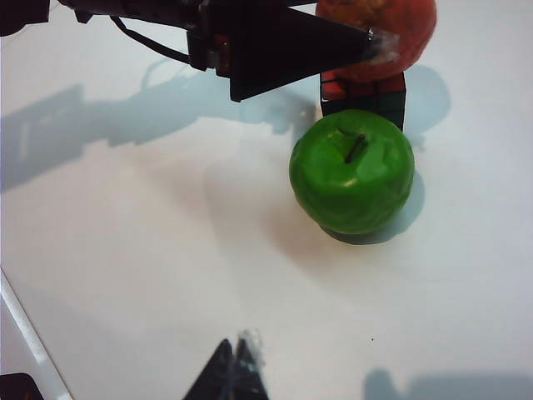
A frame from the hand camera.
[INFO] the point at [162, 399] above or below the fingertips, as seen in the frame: below
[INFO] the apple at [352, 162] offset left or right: 55 mm right
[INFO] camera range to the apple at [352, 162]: 228 mm
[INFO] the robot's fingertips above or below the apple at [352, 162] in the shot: below
